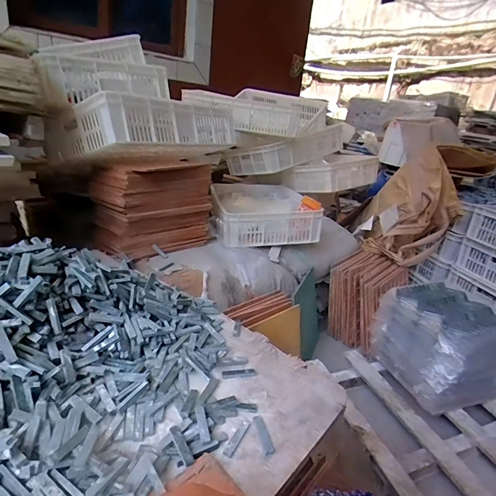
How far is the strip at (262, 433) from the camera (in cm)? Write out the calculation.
Edge pixels: (256, 415), (270, 455)
Actual size ≈ 6.6 cm
Apparent size = √((270 − 256)² + (455 − 415)²) = 42 px
Focal length ≈ 340 px
Distance = focal length × actual size / apparent size = 340 × 6.6 / 42 = 53.4 cm
